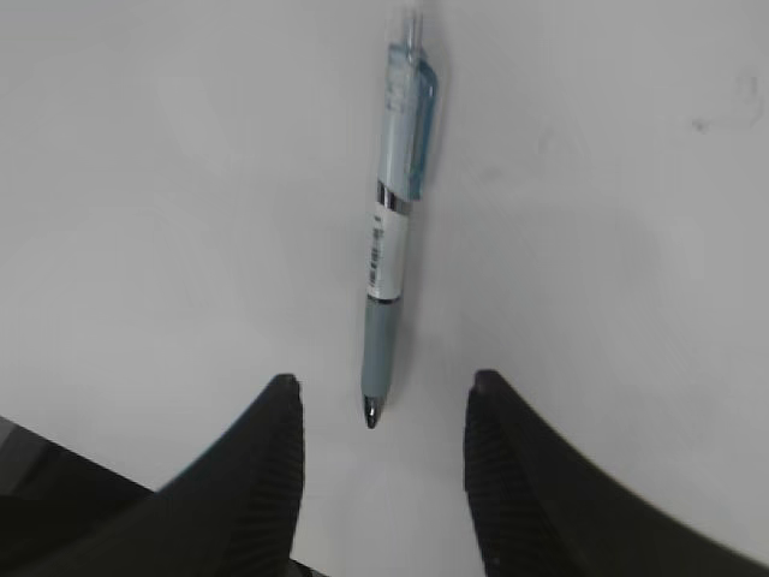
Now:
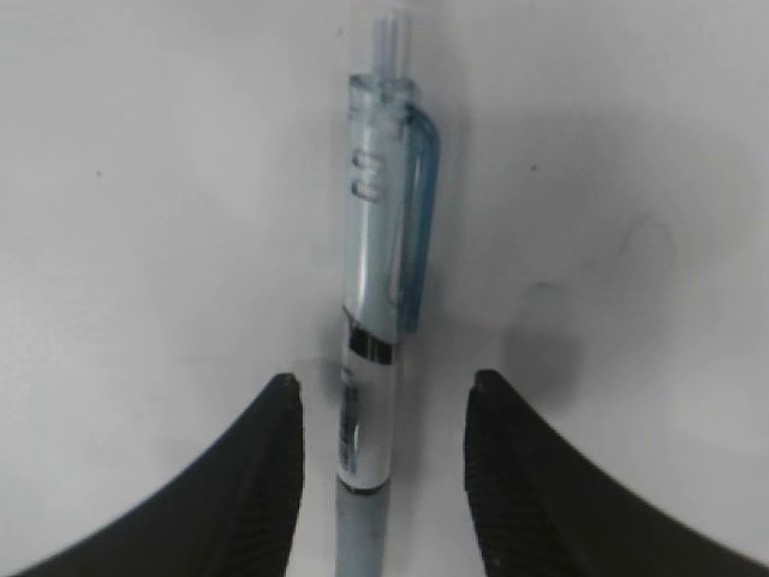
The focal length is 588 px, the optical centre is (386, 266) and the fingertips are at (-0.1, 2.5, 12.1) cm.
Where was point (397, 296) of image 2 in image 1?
[409, 172]
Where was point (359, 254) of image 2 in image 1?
[388, 143]
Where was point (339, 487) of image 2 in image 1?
[368, 300]
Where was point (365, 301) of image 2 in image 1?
[391, 173]
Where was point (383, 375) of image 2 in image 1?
[400, 221]
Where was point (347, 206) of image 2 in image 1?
[383, 115]
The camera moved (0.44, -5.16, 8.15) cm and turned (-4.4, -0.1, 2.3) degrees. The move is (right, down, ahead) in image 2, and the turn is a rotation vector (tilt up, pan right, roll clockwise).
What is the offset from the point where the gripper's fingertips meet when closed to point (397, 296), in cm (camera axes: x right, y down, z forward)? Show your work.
Match in image 1: (409, 172)
Lens distortion: small
Without the rotation = (409, 172) rotated by (4.4, 0.1, -2.3) degrees = (406, 124)
Parallax in y = 124 − 296 = -172 px
Pixels from centre = 124 − 266 = -142 px
Depth = (focal length × move down − pixels from centre × move ahead) / parallax = (588 × (-5.16) − (-142) × 8.15) / (-172) = (-3034.08 − (-1157.3)) / (-172) = -1876.78 / (-172) = 10.9 cm
Right of the camera = (x − centre x) × depth / focal length = (397 − 386) × 10.9 / 588 = 0.2 cm
Down from the camera = (y − centre y) × depth / focal length = (296 − 266) × 10.9 / 588 = 0.6 cm
Offset = (right, down, depth) − fingertips = (0.2, 0.6, 10.9) − (-0.1, 2.5, 12.1) = (0.3, -1.9, -1.2) cm
Is that point where the fingertips would close? no
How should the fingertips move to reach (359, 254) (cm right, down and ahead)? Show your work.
Match in image 1: (388, 143)
Lens distortion: small
Without the rotation = (388, 143) rotated by (4.4, 0.1, -2.3) degrees = (383, 95)
Parallax in y = 95 − 254 = -159 px
Pixels from centre = 95 − 266 = -171 px
Depth = (focal length × move down − pixels from centre × move ahead) / parallax = (588 × (-5.16) − (-171) × 8.15) / (-159) = (-3034.08 − (-1393.65)) / (-159) = -1640.43 / (-159) = 10.3 cm
Right of the camera = (x − centre x) × depth / focal length = (359 − 386) × 10.3 / 588 = -0.5 cm
Down from the camera = (y − centre y) × depth / focal length = (254 − 266) × 10.3 / 588 = -0.2 cm
Offset = (right, down, depth) − fingertips = (-0.5, -0.2, 10.3) − (-0.1, 2.5, 12.1) = (-0.4, -2.7, -1.8) cm
Is that point where the fingertips would close? no
